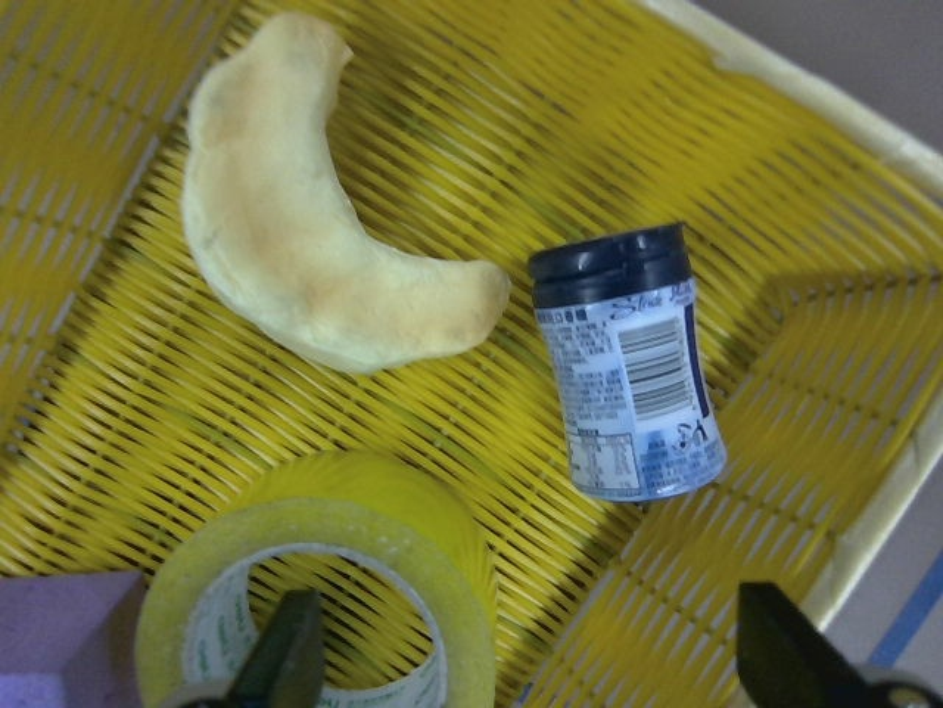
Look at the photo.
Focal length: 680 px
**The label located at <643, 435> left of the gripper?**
no

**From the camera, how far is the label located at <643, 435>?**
19.7 centimetres

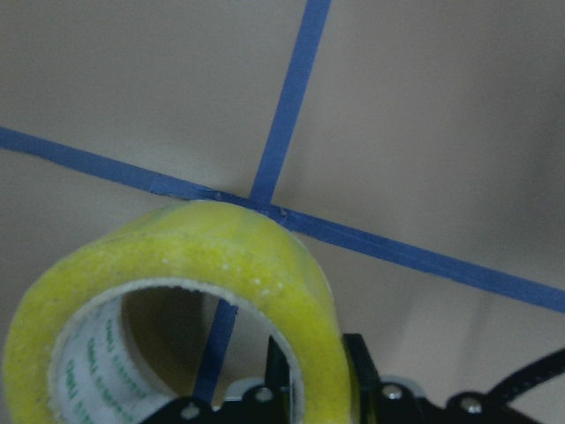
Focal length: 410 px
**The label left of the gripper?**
yes

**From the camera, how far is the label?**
15.0 centimetres

